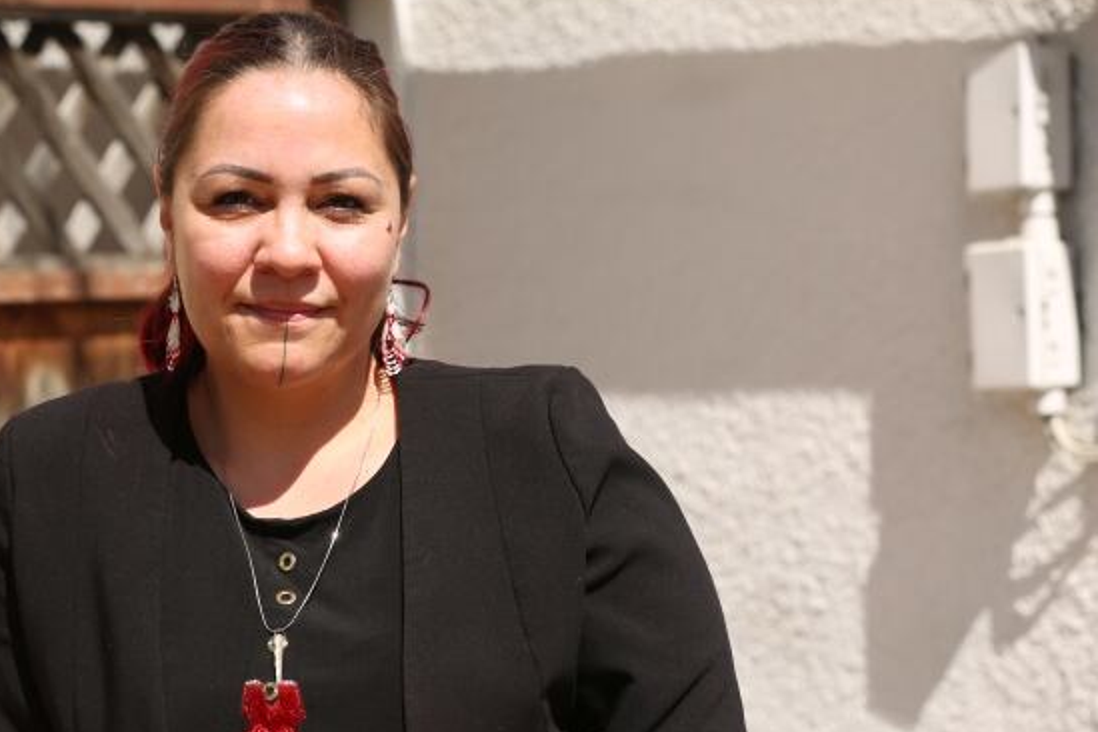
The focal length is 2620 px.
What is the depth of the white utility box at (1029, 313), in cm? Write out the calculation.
Endpoints: (1022, 235), (1022, 390)
Actual span ≈ 25.7 cm
Span in the image = 390 - 235 = 155 px
Distance = focal length · actual span / span in the image = 2620 · 25.7 / 155 = 434.4 cm
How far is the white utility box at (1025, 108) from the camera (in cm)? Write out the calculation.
Endpoints: (1021, 40), (1020, 192)
Actual span ≈ 25.4 cm
Span in the image = √((1021 - 1020)² + (192 - 40)²) = 152 px
Distance = focal length · actual span / span in the image = 2620 · 25.4 / 152 = 437.8 cm
